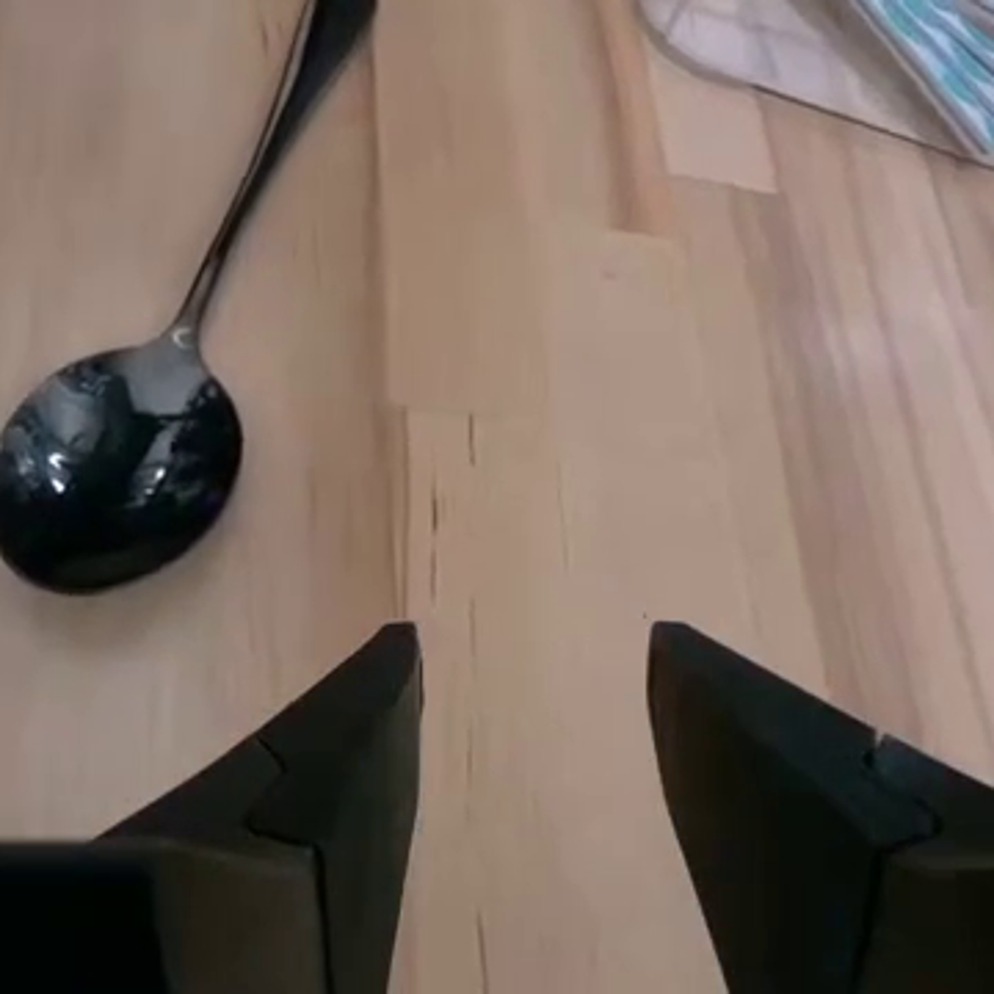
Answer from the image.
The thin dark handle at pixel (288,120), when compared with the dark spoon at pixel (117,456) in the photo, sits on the right.
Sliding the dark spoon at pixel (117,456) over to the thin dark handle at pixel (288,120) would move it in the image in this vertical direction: up.
